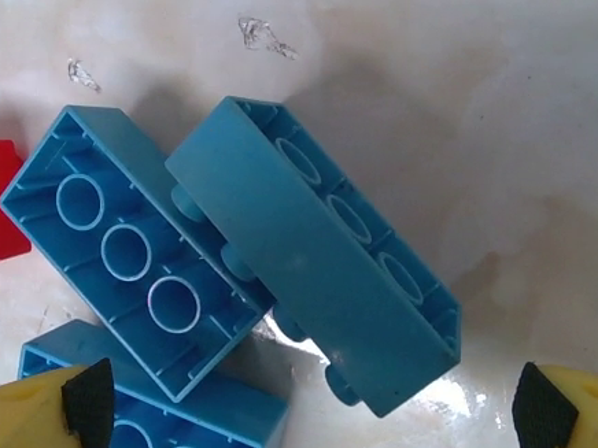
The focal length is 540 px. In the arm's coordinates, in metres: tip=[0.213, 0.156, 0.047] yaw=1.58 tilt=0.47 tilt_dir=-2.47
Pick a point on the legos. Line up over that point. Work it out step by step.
Legos: at (309, 252)
Where the gripper would land: (323, 376)
Offset right in the picture ≈ -0.003 m
Offset up in the picture ≈ 0.023 m
Picture right, in the arm's axes = (cos(yaw), sin(yaw)) = (cos(1.58), sin(1.58)) = (-0.009, 1.000)
Picture up, in the arm's axes = (-sin(yaw), cos(yaw)) = (-1.000, -0.009)
Move = offset right × picture right + offset up × picture up = -0.003 × (-0.009, 1.000) + 0.023 × (-1.000, -0.009) = (-0.023, -0.003) m
Goal = tip + move = (0.213, 0.156) + (-0.023, -0.003) = (0.190, 0.153) m
Length of the move = √((-0.023)² + (-0.003)²) = 0.023 m
Lined up to begin with (within 0.02 m)? 0.023 ≥ 0.02, so no
